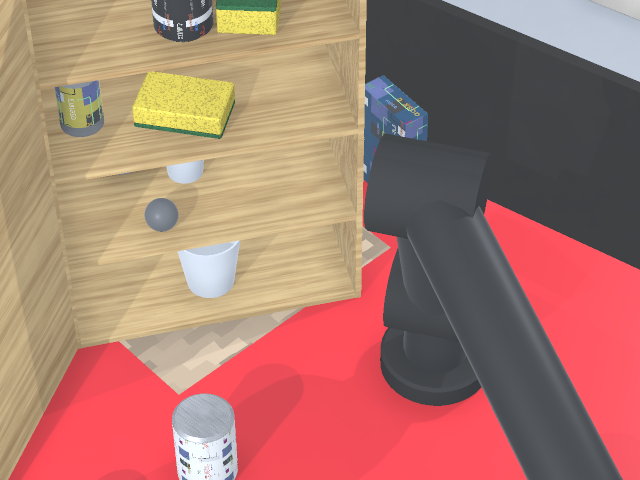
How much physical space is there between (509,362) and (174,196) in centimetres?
66.5

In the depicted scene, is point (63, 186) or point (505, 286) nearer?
point (505, 286)

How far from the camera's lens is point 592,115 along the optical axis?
2490 mm

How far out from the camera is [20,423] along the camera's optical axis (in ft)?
6.902

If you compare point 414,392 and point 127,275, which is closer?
point 414,392

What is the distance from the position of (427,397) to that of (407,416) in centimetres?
3.5

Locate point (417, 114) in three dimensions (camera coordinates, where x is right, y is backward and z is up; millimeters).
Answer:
(131, -2312, 169)

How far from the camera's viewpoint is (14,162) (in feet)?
6.276

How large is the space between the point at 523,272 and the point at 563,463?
0.719 m

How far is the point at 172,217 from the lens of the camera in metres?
2.158

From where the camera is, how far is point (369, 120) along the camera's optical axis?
2377 millimetres

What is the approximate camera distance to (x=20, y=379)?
2.072 meters

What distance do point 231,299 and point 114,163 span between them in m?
0.327

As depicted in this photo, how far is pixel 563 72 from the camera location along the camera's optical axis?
2.472 m

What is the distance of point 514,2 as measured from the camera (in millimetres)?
4098

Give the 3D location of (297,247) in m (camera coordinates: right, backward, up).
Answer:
(-0.031, -2.368, -0.010)

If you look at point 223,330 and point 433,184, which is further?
point 223,330
